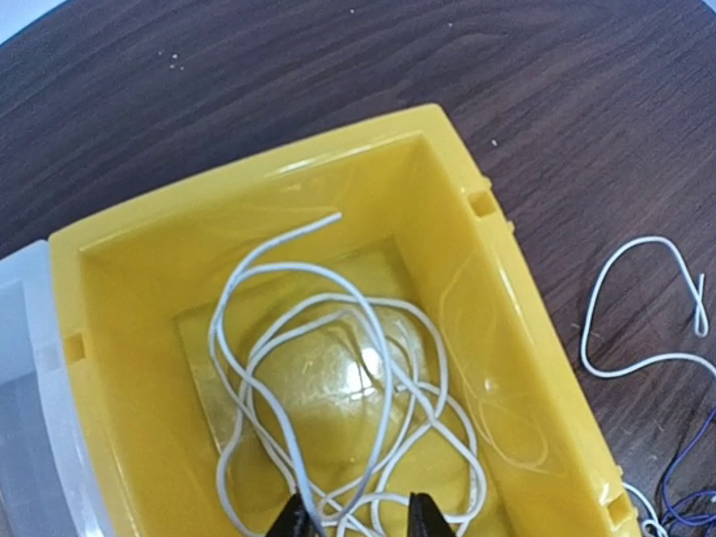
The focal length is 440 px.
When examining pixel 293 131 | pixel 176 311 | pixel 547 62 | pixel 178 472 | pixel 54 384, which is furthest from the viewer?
pixel 547 62

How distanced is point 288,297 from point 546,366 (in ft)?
0.357

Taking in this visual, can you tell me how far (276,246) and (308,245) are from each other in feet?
0.045

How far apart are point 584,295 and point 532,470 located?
10.0 centimetres

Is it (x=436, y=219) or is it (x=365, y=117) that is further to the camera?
(x=365, y=117)

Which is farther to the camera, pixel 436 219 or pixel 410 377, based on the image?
pixel 410 377

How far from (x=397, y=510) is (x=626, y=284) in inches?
5.90

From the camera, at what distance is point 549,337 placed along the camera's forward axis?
0.333 ft

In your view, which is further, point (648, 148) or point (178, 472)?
point (648, 148)

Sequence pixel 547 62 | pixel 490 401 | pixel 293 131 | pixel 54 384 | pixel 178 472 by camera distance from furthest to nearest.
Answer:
pixel 547 62 → pixel 293 131 → pixel 490 401 → pixel 178 472 → pixel 54 384

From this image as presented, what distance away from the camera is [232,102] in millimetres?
214

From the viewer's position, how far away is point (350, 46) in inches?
9.03

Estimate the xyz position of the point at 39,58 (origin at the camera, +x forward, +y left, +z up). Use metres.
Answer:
(0.229, 0.221, 0.149)

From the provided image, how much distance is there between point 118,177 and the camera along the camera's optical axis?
0.198m

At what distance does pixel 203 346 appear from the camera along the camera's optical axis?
0.555 ft

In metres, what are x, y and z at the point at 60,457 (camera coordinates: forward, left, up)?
(0.086, 0.074, -0.046)

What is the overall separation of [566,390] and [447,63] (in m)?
0.196

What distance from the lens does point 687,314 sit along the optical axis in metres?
0.186

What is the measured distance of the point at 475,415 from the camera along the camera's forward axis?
0.505 feet

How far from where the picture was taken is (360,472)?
0.157 meters

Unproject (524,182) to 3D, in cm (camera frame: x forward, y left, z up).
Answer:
(20.5, -8.2, 4.3)

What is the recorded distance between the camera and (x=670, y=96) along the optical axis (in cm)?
23.6

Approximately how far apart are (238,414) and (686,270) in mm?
234
